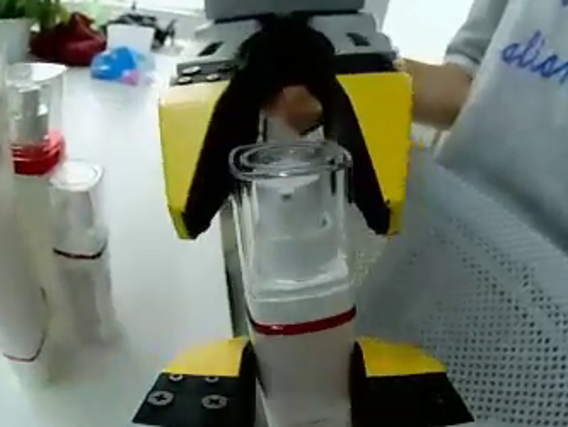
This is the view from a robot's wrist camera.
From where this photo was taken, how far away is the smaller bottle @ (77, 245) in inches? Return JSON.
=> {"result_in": 6.2}
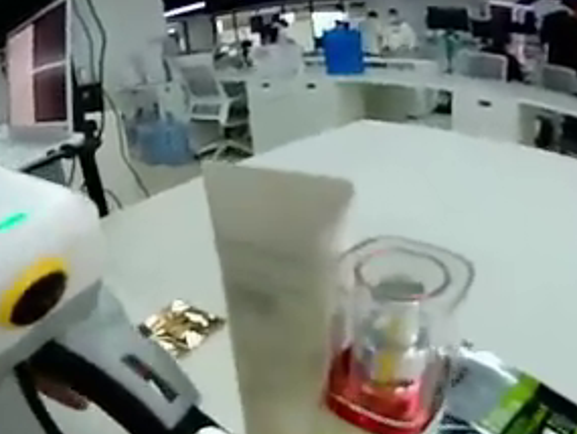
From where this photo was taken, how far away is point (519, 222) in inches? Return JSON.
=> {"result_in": 21.4}
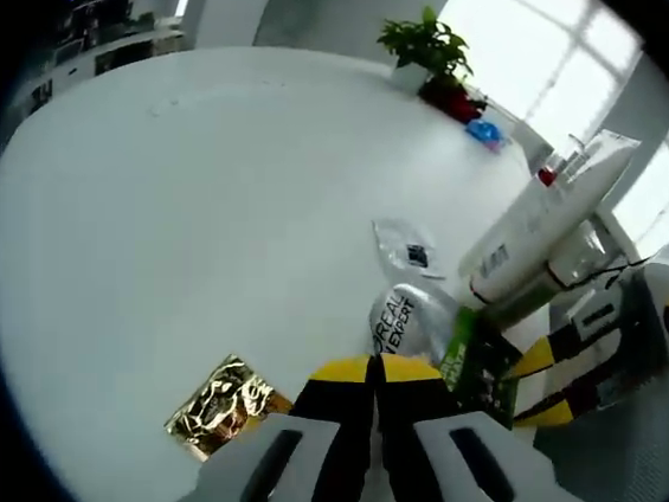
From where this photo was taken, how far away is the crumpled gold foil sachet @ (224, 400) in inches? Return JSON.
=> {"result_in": 4.2}
